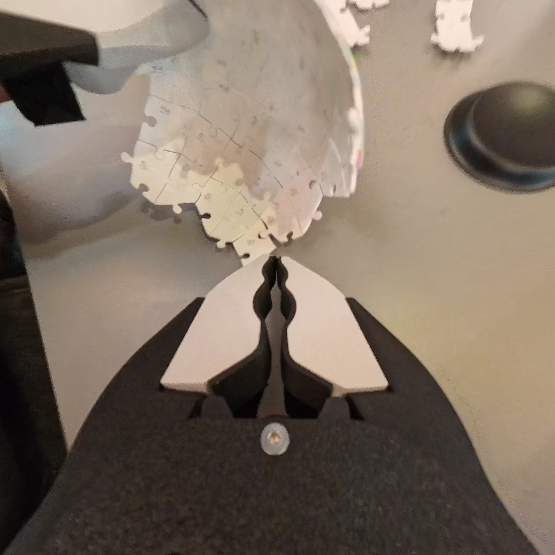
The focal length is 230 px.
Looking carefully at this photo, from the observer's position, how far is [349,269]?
15.7 cm

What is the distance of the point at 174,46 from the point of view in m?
0.103

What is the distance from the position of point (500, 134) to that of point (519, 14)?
14.2cm

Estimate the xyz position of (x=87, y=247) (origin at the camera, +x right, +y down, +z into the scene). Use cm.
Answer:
(-14.2, -2.3, 17.4)

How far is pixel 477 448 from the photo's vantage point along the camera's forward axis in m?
0.128

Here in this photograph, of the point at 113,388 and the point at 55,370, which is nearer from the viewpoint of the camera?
the point at 113,388

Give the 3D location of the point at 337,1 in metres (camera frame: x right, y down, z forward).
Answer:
(0.054, -0.247, 0.208)

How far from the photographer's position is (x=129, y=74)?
0.116 meters

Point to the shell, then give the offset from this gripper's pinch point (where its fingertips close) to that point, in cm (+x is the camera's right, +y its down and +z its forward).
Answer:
(240,144), offset (-2.5, -8.1, 1.8)

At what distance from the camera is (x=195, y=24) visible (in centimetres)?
10.5

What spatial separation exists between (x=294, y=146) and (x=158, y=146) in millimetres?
87

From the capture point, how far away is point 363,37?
19.4 centimetres

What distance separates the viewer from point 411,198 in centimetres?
16.6

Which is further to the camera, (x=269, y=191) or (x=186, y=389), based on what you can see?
(x=269, y=191)

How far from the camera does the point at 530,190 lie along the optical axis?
0.521 feet

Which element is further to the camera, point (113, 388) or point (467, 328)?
point (467, 328)

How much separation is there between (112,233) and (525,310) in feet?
0.929

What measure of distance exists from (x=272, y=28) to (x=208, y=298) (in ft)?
0.407
